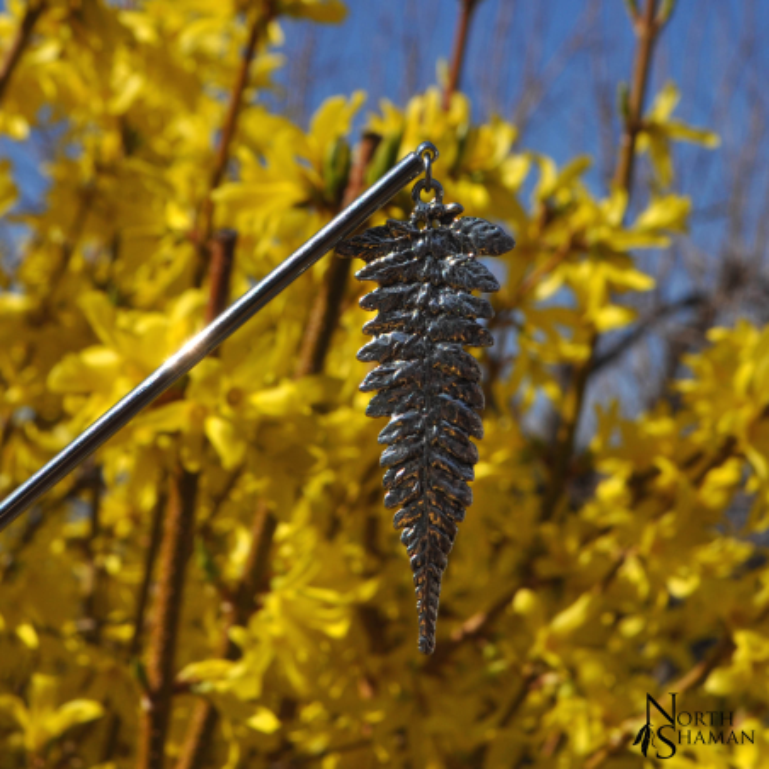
What is the maximum extent of the silver fern pendant?
around 2.0 inches
